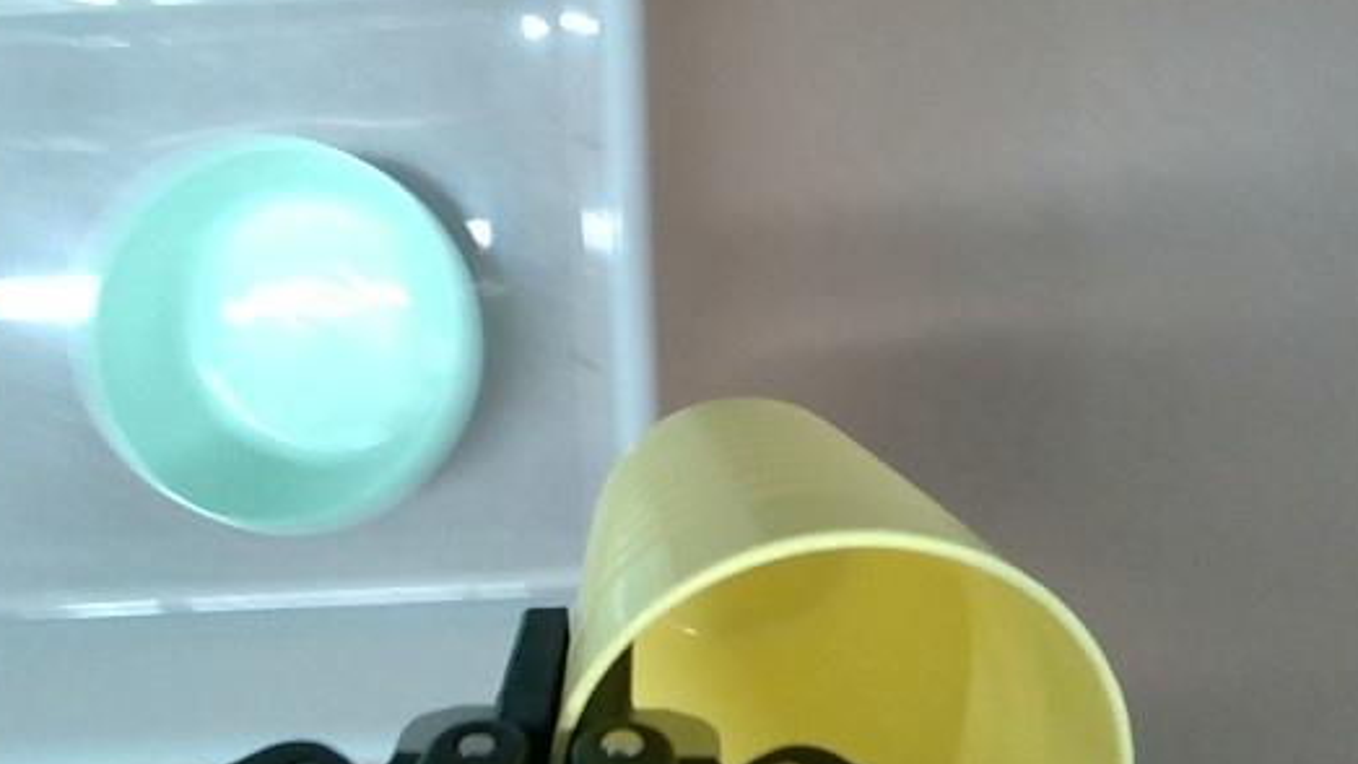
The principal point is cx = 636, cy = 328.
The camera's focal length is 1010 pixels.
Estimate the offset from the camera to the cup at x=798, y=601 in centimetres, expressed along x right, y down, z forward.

(3.5, 5.9, 21.8)

